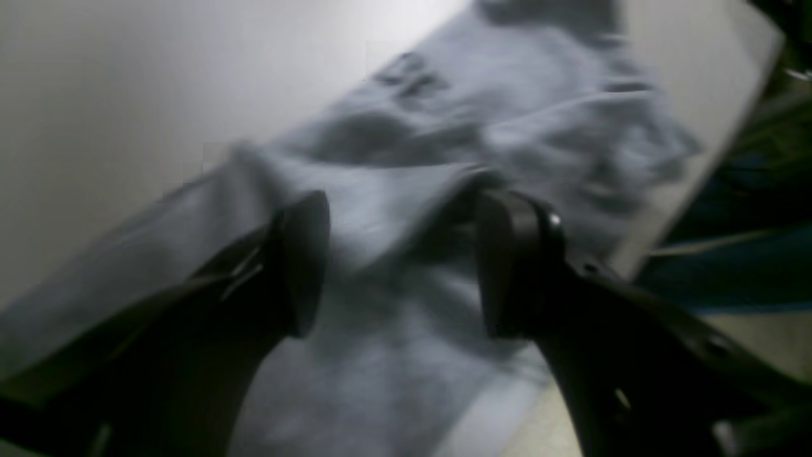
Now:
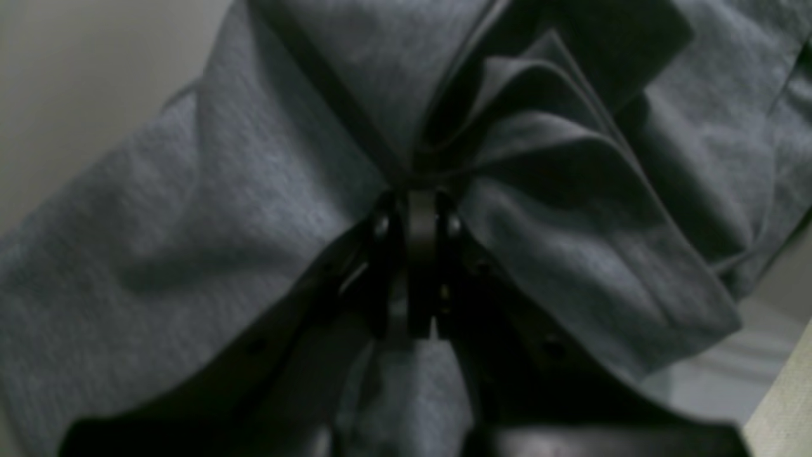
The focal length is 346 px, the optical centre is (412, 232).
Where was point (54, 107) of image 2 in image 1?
[59, 125]
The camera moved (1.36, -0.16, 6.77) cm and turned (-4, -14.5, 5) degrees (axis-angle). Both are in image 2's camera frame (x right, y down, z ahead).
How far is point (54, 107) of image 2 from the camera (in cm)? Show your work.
Same point in image 1: (59, 125)
Lens distortion: too large to triangulate
Estimated depth ≈ 14.2 cm
